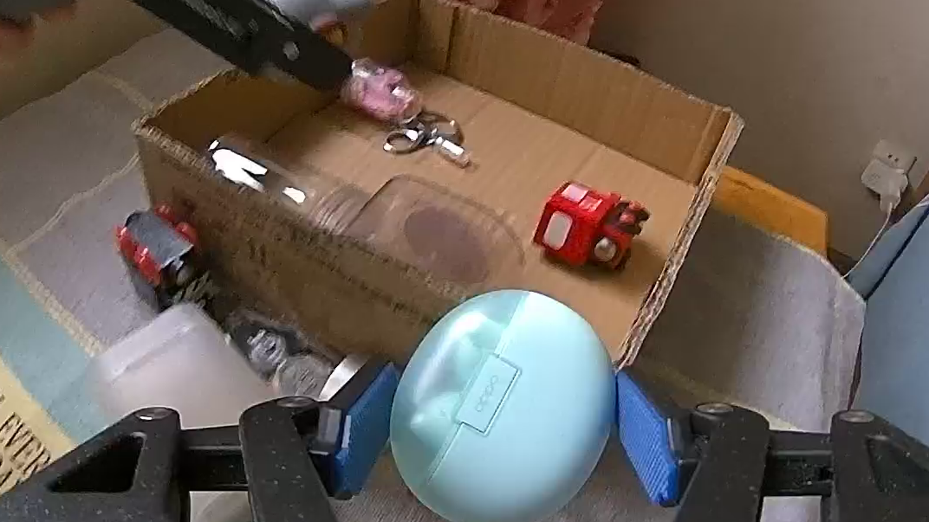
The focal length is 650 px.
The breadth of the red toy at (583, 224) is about 5 cm.
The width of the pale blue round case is 5 cm.
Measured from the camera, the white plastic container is 23 cm away.
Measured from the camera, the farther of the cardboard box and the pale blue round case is the cardboard box.
